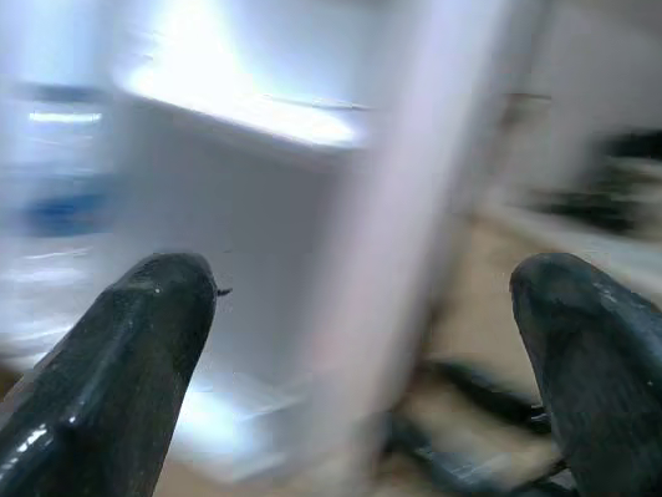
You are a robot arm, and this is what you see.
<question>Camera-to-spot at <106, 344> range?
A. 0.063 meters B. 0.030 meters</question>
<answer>A</answer>
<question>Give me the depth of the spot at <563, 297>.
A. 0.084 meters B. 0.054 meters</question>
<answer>A</answer>
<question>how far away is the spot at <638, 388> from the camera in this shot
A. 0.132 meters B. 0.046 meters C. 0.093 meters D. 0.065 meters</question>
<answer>D</answer>
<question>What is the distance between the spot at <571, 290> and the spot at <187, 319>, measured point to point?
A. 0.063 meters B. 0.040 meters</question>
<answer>A</answer>
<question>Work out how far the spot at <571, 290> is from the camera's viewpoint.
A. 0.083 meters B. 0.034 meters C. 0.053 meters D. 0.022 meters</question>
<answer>A</answer>
